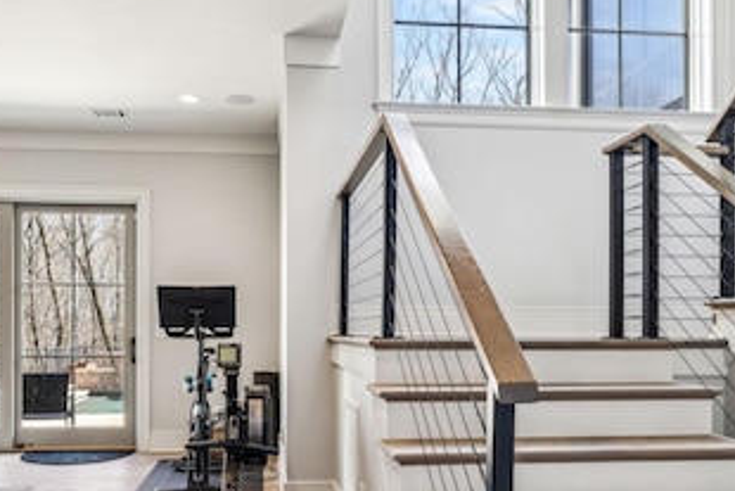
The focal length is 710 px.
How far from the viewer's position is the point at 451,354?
2867mm

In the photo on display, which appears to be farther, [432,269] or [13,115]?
[13,115]

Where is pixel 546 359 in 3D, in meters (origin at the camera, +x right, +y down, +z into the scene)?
(0.72, 0.47, 2.89)

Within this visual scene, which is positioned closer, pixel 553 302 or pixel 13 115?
pixel 553 302

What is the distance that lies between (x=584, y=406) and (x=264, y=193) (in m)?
4.36

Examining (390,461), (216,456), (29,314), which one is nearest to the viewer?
(390,461)

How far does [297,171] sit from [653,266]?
1.99 meters

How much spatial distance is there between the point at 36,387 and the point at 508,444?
581 centimetres

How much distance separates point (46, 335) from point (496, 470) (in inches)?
226

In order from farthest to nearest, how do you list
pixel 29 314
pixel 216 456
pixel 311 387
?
pixel 29 314 → pixel 216 456 → pixel 311 387

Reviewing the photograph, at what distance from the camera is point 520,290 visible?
13.9 feet

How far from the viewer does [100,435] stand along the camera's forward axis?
20.3 ft

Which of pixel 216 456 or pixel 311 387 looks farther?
pixel 216 456

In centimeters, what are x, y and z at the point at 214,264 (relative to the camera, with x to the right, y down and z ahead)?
(-139, 19, 632)

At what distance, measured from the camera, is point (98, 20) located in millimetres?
4155

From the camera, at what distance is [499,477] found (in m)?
1.45

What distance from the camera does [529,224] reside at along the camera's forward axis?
4.32 m

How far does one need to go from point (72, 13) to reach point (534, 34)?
2.80 metres

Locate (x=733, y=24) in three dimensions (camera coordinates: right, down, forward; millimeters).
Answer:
(2280, -1344, 4821)

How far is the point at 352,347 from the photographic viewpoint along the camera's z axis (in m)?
3.37

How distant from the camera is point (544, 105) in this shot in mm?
4578

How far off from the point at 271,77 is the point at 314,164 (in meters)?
1.18

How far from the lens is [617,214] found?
3.36m
